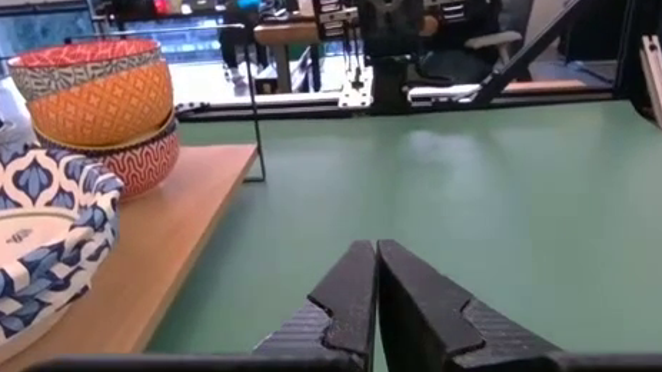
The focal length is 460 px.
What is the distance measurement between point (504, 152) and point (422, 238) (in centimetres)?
24.7

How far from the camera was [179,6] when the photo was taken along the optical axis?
340.0cm

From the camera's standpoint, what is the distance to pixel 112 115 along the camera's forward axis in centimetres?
38.2

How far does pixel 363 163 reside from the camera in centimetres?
60.3

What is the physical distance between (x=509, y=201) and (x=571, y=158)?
0.502ft

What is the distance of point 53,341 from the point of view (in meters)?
0.260

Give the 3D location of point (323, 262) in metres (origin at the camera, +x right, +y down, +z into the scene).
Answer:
(-0.006, 0.066, 0.401)

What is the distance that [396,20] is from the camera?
1.741 feet

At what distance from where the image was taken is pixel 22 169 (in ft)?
1.224

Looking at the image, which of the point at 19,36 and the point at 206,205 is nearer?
the point at 206,205

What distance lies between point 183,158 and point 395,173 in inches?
9.86

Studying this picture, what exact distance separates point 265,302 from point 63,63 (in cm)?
24.7

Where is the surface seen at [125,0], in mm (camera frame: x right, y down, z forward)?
(-1515, -1361, 3363)

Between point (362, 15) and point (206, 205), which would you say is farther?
point (362, 15)

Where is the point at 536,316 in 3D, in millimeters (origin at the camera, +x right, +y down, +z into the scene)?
(144, 92, 324)

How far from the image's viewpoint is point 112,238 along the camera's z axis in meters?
0.294

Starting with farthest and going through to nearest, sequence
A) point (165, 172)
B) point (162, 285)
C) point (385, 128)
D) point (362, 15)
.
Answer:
point (385, 128), point (362, 15), point (165, 172), point (162, 285)

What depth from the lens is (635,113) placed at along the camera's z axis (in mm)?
709

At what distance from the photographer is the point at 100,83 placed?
0.371 meters

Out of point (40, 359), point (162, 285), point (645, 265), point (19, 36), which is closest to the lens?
point (40, 359)

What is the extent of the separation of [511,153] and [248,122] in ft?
1.437

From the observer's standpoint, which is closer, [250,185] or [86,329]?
[86,329]

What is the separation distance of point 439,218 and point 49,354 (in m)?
0.341
